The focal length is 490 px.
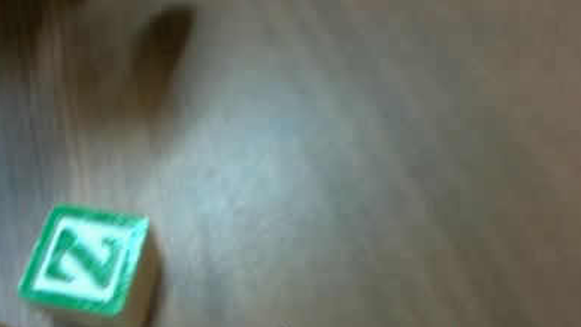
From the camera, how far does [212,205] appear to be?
0.598 ft

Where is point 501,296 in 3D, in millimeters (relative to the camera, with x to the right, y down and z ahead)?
(77, 49, 176)

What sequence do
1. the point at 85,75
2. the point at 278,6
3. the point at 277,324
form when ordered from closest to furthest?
the point at 277,324, the point at 85,75, the point at 278,6

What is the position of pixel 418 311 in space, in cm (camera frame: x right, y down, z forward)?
(4.6, 5.3, 17.0)

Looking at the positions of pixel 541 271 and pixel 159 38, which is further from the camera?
pixel 159 38

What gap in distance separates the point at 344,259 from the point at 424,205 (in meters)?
0.041

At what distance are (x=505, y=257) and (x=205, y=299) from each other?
114mm

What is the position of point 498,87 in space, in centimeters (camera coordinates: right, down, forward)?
(9.6, -3.5, 22.5)

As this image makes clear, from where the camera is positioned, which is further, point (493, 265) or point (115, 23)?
point (115, 23)

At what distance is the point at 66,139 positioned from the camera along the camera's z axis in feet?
0.625

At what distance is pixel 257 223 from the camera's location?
18.1 centimetres

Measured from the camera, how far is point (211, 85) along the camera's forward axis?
0.210 m

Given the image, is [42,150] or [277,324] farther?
[42,150]

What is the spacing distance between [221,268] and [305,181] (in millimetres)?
47

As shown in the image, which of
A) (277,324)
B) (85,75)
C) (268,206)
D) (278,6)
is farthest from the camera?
(278,6)

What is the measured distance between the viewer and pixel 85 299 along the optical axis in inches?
5.22

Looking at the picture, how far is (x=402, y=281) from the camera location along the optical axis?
0.175 meters

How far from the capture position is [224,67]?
21.5 centimetres

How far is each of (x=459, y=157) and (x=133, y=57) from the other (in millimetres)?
147

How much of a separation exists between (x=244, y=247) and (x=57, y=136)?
0.286 ft

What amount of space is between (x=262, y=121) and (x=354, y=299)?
0.266 feet

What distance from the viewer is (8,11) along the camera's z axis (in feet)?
0.722

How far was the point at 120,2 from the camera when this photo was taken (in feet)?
0.751
